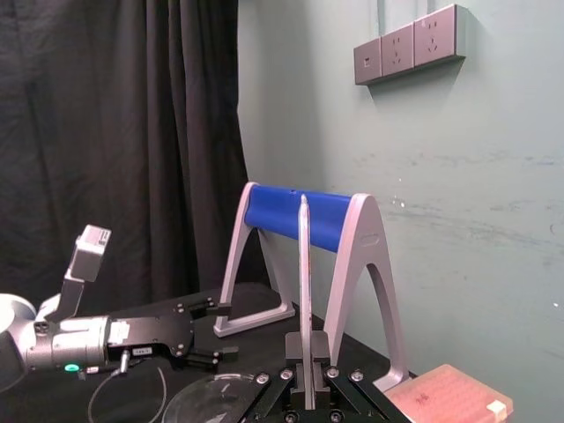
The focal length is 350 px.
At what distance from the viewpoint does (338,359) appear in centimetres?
55.0

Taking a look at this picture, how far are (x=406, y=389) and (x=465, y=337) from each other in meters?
0.401

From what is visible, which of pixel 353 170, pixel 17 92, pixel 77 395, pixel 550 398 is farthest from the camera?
pixel 17 92

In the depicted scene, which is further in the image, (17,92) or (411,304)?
(17,92)

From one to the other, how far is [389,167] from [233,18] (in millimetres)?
710

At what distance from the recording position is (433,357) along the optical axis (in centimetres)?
79.2

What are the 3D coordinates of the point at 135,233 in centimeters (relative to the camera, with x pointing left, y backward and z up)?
(49.7, -114.6, -5.3)

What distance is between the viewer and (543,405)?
0.606m

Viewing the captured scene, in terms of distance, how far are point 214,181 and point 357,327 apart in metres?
0.595

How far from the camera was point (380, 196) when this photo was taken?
86.2 cm

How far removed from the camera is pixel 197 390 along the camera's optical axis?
0.313 meters

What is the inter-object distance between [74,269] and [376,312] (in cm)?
78.3

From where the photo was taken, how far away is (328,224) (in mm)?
429

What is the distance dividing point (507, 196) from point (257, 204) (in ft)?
1.443

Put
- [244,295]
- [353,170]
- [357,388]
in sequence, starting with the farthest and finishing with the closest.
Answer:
[353,170] → [244,295] → [357,388]

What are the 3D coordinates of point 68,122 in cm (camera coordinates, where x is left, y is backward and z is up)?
(70.7, -111.9, 30.7)

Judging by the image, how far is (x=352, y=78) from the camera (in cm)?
88.8

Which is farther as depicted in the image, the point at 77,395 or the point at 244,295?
the point at 244,295

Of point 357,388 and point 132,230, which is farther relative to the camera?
point 132,230

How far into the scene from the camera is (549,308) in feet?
1.891

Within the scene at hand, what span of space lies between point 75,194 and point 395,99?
1.037 meters

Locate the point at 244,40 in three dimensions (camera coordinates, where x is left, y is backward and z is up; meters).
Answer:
(0.159, -1.337, 0.683)

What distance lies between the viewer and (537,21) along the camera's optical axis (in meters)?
0.539
